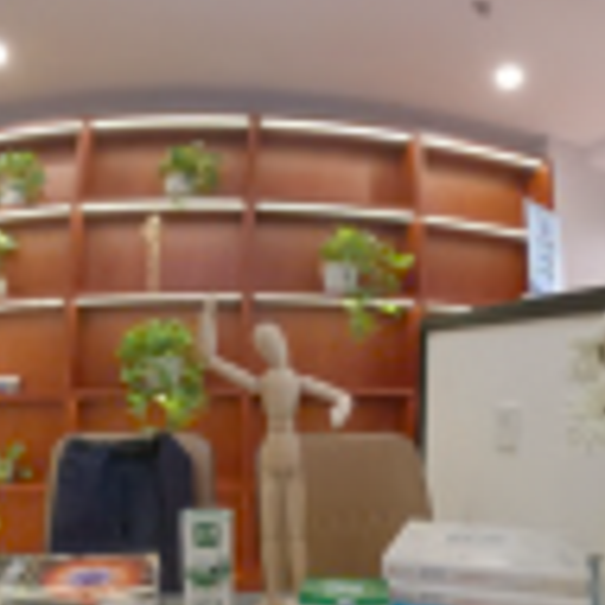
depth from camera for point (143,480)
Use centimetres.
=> 108.4 centimetres
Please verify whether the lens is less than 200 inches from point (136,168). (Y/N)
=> Y
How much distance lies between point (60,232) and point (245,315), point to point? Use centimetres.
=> 98.9 centimetres
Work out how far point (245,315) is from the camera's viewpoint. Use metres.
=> 2.534 metres
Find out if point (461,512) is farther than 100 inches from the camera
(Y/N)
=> N
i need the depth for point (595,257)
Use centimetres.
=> 264.6 centimetres
